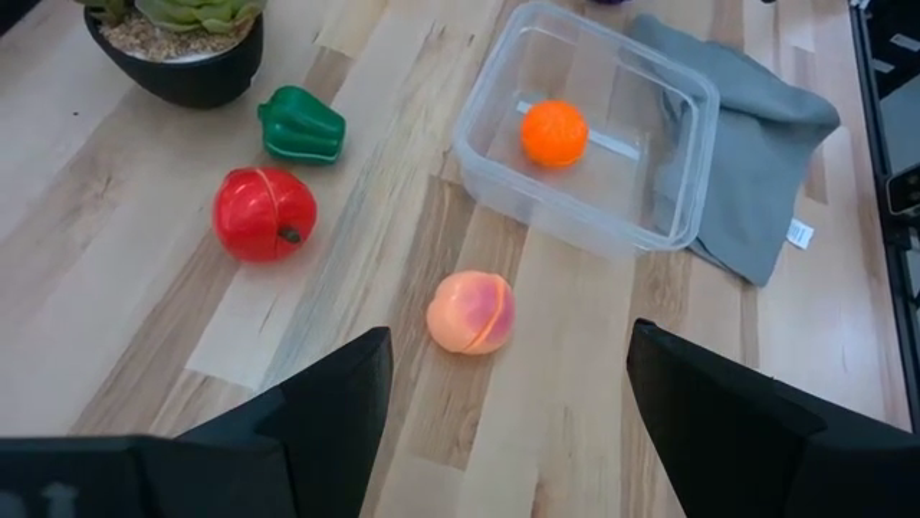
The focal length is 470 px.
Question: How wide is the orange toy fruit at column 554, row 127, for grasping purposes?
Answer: 5.1 cm

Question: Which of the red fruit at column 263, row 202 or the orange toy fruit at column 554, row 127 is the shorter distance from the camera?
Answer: The red fruit

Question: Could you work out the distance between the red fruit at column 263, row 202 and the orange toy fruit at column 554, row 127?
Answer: 21.0 cm

